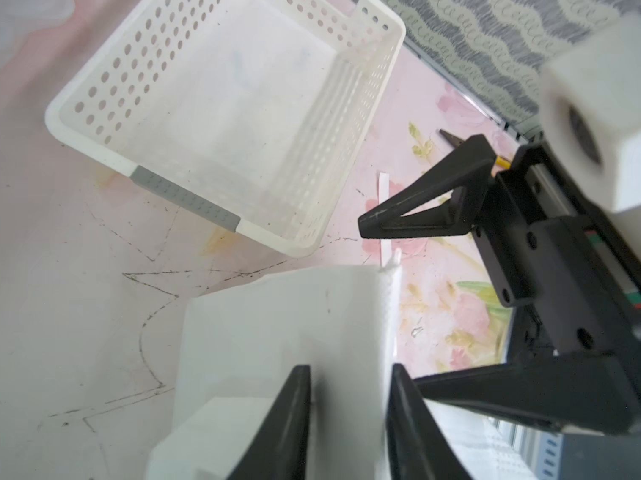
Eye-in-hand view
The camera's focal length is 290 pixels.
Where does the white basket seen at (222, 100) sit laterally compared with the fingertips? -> 5.6 inches to the left
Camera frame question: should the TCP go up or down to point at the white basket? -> Up
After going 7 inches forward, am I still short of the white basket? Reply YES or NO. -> YES
